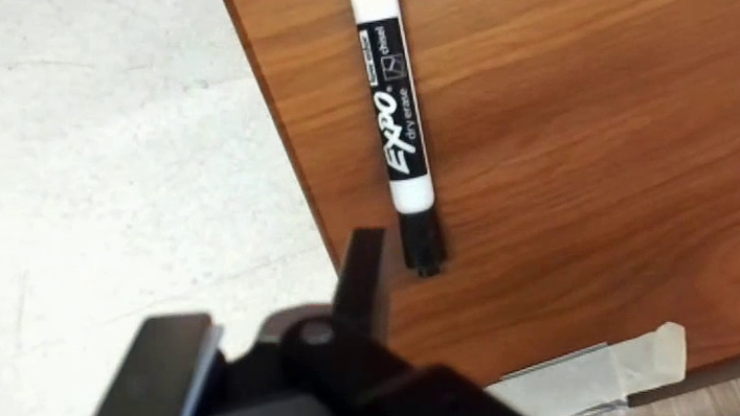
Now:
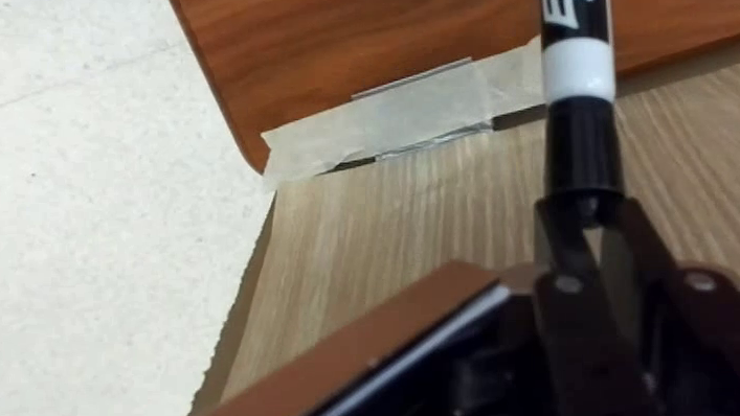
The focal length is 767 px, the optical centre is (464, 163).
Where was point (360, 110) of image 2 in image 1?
[507, 389]
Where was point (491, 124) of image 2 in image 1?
[626, 402]
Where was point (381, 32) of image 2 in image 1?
[527, 322]
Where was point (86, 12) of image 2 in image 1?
[198, 231]
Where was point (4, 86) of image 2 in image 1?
[119, 301]
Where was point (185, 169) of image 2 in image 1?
hidden
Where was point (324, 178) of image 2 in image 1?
out of view
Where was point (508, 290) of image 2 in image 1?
out of view
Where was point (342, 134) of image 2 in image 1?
hidden
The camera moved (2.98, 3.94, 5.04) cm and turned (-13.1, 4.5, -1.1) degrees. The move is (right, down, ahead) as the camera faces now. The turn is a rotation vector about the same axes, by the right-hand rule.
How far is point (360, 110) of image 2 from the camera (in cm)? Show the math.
In image 1: (507, 389)
Lens distortion: small
Corrected for the turn = (507, 389) rotated by (13.1, -4.5, 1.1) degrees = (443, 207)
Shift in y = 207 - 110 = 97 px
Pixels from centre = 207 - 163 = 44 px
Depth = (focal length * move down - pixels from centre * move ahead) / shift = (767 * 3.94 - 44 * 5.04) / 97 = (3021.98 - 221.76) / 97 = 2800.22 / 97 = 28.9 cm
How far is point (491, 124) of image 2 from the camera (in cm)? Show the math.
In image 1: (626, 402)
Lens distortion: small
Corrected for the turn = (626, 402) rotated by (13.1, -4.5, 1.1) degrees = (555, 220)
Shift in y = 220 - 124 = 96 px
Pixels from centre = 220 - 163 = 57 px
Depth = (focal length * move down - pixels from centre * move ahead) / shift = (767 * 3.94 - 57 * 5.04) / 96 = (3021.98 - 287.28) / 96 = 2734.7 / 96 = 28.5 cm
